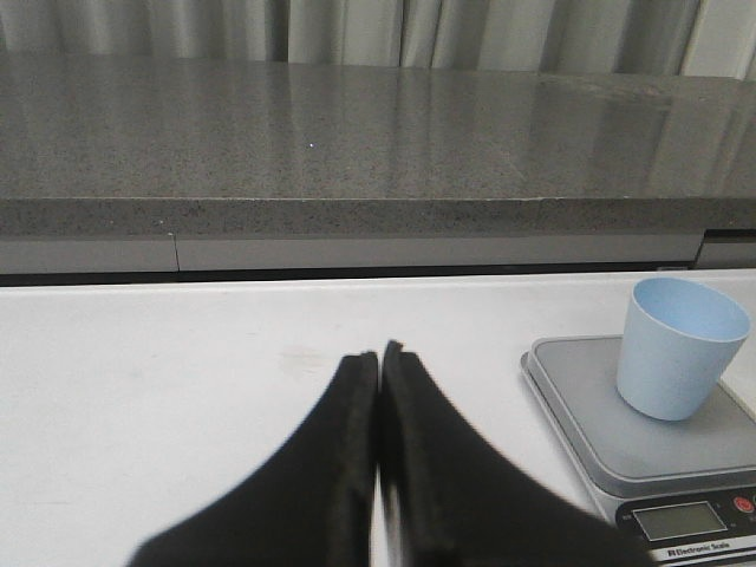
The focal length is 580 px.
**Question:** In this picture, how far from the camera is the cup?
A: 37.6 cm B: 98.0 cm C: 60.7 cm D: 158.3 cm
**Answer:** A

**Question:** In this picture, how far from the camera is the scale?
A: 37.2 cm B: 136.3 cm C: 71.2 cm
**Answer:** A

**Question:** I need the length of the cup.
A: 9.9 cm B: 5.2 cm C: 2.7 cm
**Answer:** A

